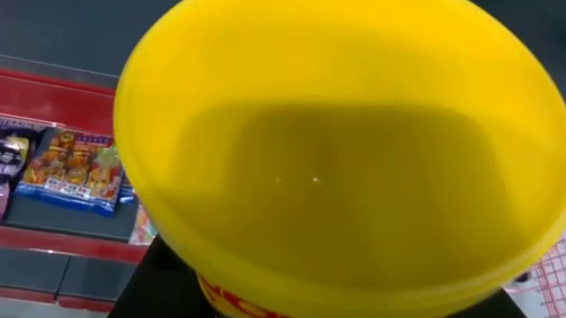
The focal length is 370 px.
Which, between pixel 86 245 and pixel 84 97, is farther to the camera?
pixel 86 245

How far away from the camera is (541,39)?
1.425 feet

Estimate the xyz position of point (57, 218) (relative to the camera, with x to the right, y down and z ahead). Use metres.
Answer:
(-0.379, 0.101, 0.602)

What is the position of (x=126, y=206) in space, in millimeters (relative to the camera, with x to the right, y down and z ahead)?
(-275, 84, 633)

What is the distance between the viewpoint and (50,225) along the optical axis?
0.595 meters

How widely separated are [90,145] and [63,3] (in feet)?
1.300

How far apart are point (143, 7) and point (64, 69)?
9.3 centimetres

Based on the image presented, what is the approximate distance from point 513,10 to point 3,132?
2.651 feet

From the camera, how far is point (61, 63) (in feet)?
0.903

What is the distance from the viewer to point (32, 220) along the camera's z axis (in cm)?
59.2

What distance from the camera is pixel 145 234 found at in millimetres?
625

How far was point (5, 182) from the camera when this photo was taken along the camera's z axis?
602 mm

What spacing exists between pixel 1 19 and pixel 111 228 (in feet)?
1.334

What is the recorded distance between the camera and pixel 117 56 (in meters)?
0.290

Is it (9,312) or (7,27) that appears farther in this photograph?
(9,312)

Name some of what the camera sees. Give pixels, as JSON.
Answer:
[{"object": "yellow lid", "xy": [347, 139]}]

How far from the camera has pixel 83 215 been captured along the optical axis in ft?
2.006

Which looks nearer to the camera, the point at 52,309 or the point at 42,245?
the point at 42,245
